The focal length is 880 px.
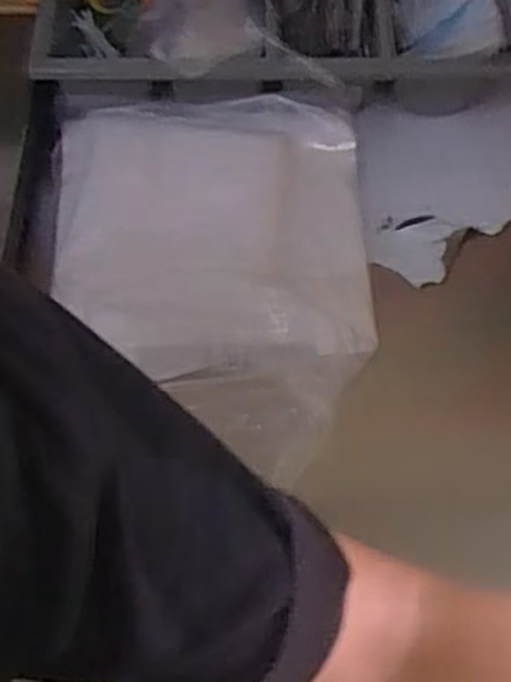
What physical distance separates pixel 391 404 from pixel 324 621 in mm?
737

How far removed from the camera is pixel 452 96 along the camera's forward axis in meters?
0.929

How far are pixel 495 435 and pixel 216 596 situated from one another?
28.87 inches

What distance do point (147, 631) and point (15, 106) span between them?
2.502 ft

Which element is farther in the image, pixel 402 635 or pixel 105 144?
pixel 105 144

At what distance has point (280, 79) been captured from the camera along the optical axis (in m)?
0.905

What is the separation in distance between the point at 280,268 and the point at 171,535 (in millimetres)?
520

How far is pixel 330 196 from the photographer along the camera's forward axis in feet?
2.811

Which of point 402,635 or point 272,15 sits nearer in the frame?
point 402,635

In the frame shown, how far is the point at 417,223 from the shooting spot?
0.896m

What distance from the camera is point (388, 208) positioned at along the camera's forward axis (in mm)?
969

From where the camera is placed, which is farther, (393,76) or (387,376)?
(387,376)

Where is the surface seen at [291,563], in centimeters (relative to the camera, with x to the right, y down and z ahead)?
(1.3, 7.7, 30.6)

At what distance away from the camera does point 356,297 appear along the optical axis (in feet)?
2.603

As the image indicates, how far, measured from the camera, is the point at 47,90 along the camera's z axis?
2.997ft

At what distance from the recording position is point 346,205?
85.1 centimetres

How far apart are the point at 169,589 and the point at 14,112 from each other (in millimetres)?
762

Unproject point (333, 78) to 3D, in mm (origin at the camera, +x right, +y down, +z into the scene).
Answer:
(80, -270, 899)

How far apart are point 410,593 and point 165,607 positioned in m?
0.105

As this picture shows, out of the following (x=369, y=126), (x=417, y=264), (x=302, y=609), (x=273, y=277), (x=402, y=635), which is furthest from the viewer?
(x=369, y=126)

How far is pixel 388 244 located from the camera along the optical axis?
897 millimetres

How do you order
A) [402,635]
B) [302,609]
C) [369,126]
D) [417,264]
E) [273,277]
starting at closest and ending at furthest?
[302,609]
[402,635]
[273,277]
[417,264]
[369,126]

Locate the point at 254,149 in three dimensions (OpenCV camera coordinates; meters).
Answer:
(-0.001, -0.197, 0.902)
